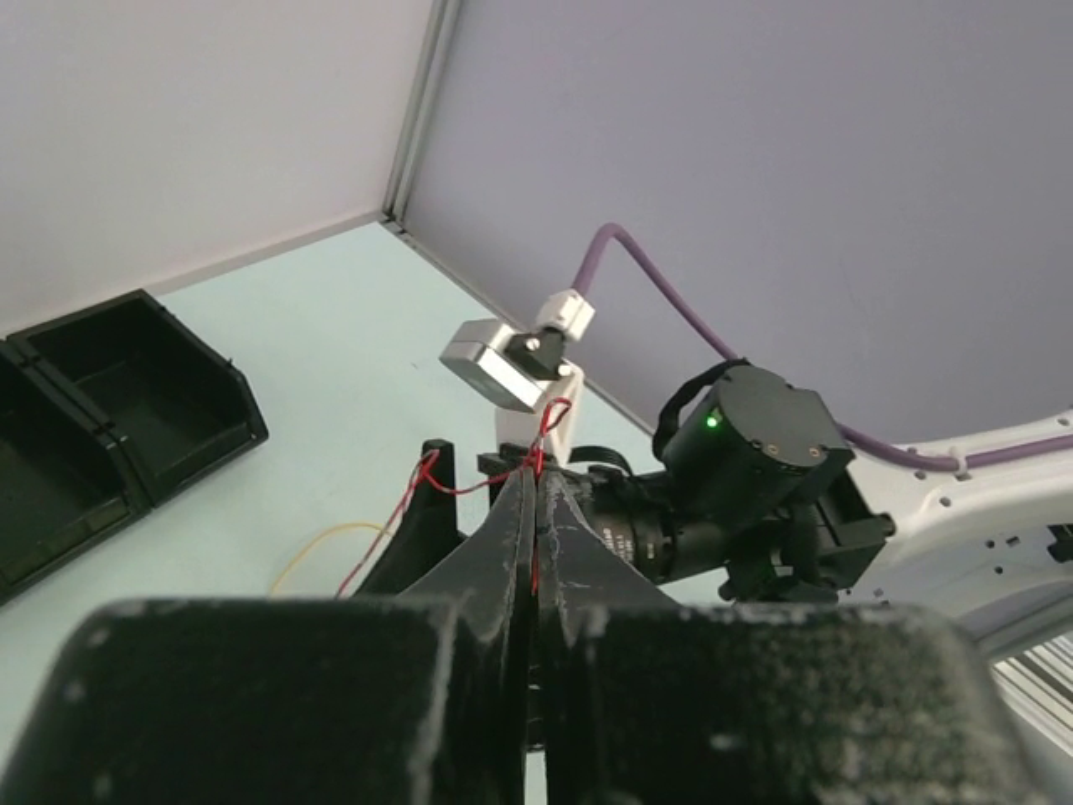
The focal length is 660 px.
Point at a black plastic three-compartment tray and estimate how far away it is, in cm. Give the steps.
Position in the image: (121, 443)
Opposite edges: (25, 331), (139, 515)
Apparent span = sqrt((139 - 25)^2 + (515 - 331)^2) = 216 px
Real span: about 18.5 cm
Depth = focal length * real span / apparent span = 660 * 18.5 / 216 = 56.5 cm
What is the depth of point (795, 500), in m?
0.309
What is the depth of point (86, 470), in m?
0.550
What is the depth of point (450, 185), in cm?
98.0
